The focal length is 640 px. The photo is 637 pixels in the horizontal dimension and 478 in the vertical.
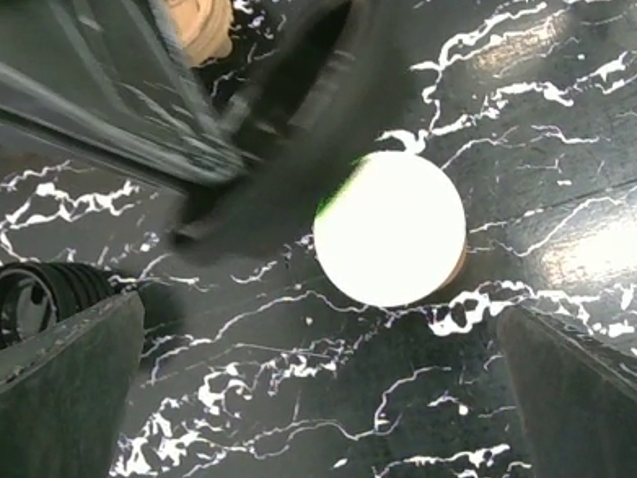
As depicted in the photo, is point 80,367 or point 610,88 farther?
point 610,88

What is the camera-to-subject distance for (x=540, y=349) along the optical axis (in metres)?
0.126

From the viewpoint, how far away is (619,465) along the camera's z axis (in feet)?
0.302

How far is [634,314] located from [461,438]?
135 millimetres

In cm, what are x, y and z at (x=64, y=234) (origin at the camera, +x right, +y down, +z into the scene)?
(-23.0, -0.4, 57.6)

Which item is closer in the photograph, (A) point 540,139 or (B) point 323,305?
(A) point 540,139

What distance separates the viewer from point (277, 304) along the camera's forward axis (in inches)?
19.05

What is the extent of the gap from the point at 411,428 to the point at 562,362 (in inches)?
13.22

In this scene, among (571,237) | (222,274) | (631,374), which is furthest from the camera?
(222,274)

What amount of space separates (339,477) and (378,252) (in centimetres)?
18.2

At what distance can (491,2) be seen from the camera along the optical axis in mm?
453

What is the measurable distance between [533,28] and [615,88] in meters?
0.071

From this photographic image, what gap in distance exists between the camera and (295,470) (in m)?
0.460

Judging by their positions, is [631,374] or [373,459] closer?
[631,374]

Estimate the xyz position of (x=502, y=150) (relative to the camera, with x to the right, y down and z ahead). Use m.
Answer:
(0.127, -0.061, 0.435)

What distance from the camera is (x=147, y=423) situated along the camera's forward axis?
51.3 cm

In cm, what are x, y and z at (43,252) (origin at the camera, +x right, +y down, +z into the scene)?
(-25.2, 1.2, 58.3)

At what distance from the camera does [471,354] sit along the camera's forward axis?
42.4 cm

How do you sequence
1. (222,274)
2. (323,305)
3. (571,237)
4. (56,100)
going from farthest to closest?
1. (222,274)
2. (323,305)
3. (571,237)
4. (56,100)

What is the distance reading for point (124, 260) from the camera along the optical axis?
0.545 metres

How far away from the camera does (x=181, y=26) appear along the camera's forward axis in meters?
0.510

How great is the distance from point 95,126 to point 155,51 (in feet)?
0.107
